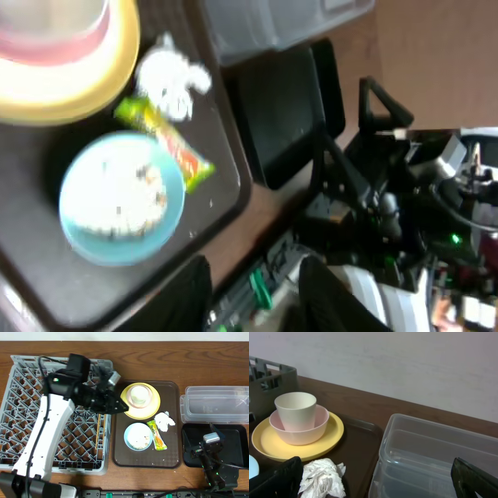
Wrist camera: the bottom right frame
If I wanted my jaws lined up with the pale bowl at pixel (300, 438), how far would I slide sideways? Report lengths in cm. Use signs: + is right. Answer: -14.8
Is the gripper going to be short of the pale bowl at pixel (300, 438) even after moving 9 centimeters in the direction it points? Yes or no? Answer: yes
